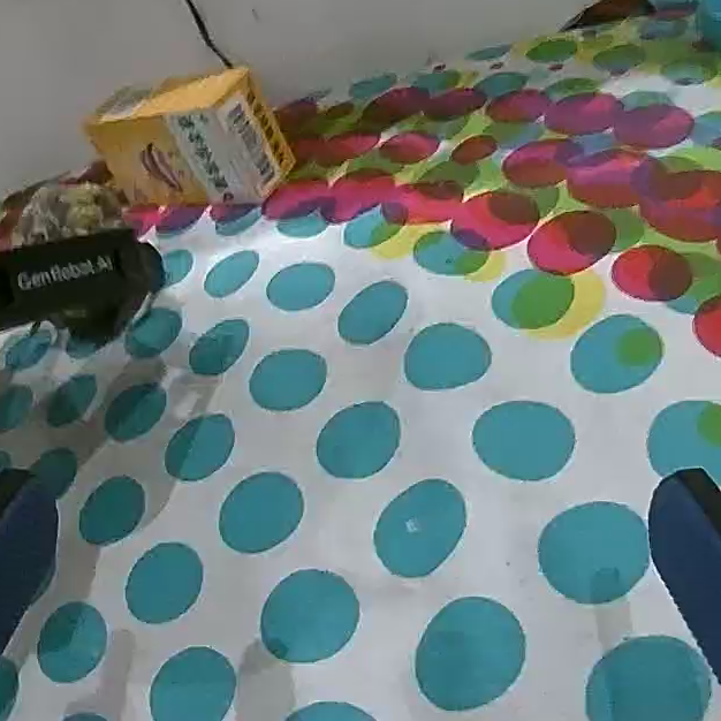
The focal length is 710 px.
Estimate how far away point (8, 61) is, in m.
0.371
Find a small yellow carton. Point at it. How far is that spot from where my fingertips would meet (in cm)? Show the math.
Where the fingertips would meet: at (358, 467), depth ≈ 12.9 cm
Small yellow carton: at (190, 141), depth ≈ 28.5 cm
Ahead = object depth - fingertip depth = 28.5 - 12.9 = 15.6 cm
Right of the fingertips ≈ -6.8 cm
Down from the fingertips ≈ -9.1 cm
Straight-line distance = √(ahead² + right² + down²) = √(15.6² + (-6.8)² + (-9.1)²) = 19.3 cm
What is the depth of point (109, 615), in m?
0.167
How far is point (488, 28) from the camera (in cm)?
33.1
